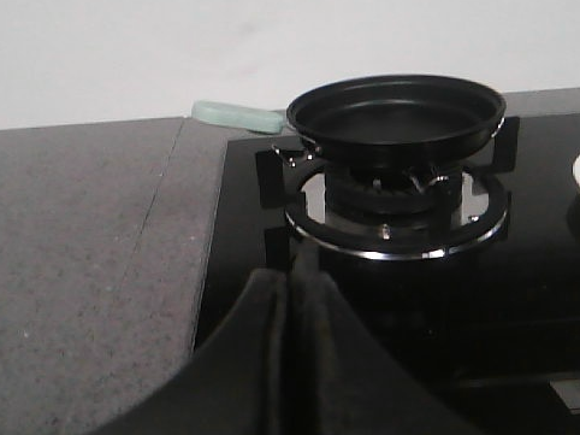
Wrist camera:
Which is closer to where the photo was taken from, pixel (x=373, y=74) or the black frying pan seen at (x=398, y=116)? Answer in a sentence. In the comparison between pixel (x=373, y=74) and the black frying pan seen at (x=398, y=116), the closer to the camera is the black frying pan seen at (x=398, y=116).
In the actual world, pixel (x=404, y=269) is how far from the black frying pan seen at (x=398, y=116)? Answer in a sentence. Taking depth into account, pixel (x=404, y=269) and the black frying pan seen at (x=398, y=116) are 16.0 cm apart.
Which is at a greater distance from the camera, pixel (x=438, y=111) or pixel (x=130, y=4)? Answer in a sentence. When pixel (x=438, y=111) and pixel (x=130, y=4) are compared by camera distance, the farther is pixel (x=130, y=4).
